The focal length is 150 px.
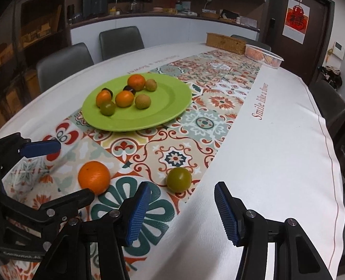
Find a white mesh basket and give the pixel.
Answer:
(265, 54)

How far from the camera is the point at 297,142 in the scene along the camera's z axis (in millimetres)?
226

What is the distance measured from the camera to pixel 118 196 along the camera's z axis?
155 mm

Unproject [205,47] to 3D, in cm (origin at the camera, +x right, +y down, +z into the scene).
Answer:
(19.3, -56.9, 77.5)

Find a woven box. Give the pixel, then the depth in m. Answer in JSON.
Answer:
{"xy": [226, 41], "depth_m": 0.746}

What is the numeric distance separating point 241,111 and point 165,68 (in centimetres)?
28.6

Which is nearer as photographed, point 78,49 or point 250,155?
point 250,155

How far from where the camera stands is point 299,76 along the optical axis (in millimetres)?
1425

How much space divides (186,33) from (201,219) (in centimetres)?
210.3

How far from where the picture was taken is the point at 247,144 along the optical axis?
0.217 metres

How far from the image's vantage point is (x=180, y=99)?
0.885 feet

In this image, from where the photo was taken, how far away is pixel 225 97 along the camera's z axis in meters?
0.317

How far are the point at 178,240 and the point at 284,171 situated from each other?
18.6 cm

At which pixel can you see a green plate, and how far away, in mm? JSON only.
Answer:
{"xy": [171, 94], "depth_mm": 297}

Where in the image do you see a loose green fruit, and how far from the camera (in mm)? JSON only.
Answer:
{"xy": [178, 179], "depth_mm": 151}

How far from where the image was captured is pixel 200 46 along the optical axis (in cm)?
79.9

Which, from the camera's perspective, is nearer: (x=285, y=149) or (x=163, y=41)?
(x=285, y=149)

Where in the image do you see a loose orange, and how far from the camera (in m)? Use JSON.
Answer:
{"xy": [94, 176], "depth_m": 0.138}

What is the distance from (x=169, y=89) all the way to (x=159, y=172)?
0.644ft

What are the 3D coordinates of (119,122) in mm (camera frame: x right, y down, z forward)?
(-84, -27, 222)

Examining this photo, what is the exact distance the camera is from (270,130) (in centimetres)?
24.6

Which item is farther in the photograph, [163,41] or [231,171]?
[163,41]
